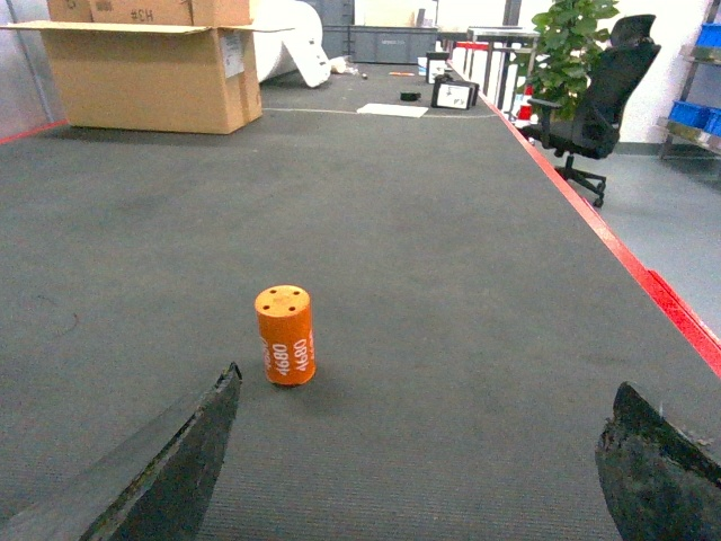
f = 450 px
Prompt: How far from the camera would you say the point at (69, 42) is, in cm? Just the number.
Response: 108.5

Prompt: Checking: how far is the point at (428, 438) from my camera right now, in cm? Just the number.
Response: 35.8

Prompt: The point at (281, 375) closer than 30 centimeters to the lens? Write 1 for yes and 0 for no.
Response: 0

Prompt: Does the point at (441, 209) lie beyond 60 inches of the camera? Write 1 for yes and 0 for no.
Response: 0

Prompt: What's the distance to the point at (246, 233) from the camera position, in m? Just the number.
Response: 0.673

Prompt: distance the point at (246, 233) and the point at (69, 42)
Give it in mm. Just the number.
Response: 847

